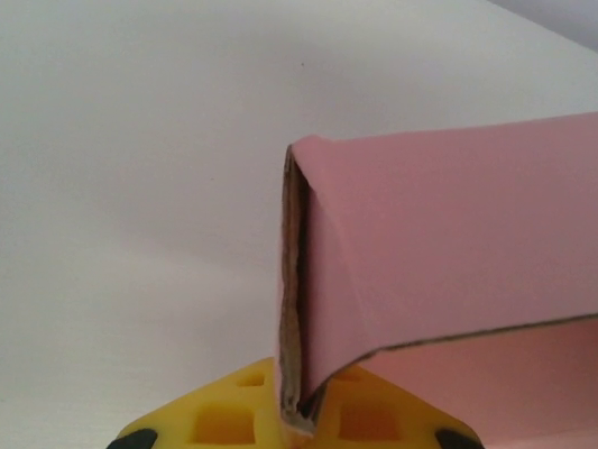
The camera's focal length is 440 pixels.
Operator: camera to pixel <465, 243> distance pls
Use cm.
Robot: 6.7 centimeters.
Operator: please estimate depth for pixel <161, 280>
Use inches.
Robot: 10.0 inches.
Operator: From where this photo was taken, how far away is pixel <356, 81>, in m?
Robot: 0.355 meters.
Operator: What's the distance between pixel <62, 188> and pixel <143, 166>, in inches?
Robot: 1.8 inches.
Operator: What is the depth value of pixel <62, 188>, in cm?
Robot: 24.6 centimeters.
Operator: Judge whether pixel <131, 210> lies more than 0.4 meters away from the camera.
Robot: No.
